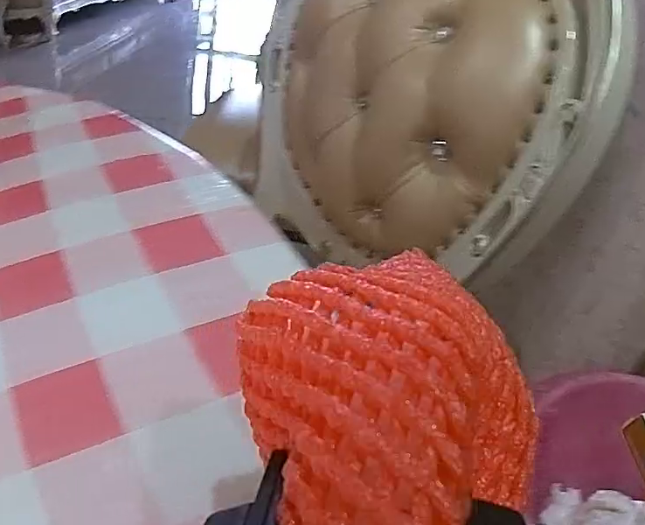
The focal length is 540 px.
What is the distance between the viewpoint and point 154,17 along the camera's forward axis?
13.554 ft

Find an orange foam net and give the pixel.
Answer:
(385, 423)

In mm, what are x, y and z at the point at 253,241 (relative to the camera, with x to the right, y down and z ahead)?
(-52, -17, 402)

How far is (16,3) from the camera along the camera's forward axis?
2992mm

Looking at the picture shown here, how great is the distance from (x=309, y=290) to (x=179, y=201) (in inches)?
12.76

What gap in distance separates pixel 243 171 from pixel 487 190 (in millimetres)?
631

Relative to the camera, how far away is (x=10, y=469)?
0.739 feet

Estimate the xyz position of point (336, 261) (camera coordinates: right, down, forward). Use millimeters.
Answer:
(20, -2, 767)

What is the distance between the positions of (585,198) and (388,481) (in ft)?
1.716

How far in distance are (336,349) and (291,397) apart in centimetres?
1.5

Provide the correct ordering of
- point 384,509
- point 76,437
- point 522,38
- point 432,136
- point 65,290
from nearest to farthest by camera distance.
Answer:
point 384,509
point 76,437
point 65,290
point 522,38
point 432,136

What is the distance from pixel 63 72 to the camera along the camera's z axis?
295.6 cm

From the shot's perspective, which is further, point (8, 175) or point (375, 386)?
point (8, 175)

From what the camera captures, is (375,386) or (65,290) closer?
(375,386)

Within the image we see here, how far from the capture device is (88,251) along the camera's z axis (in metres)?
0.366

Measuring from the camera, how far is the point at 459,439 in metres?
0.096

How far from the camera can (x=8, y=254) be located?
0.353 m

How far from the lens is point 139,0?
4.599 metres
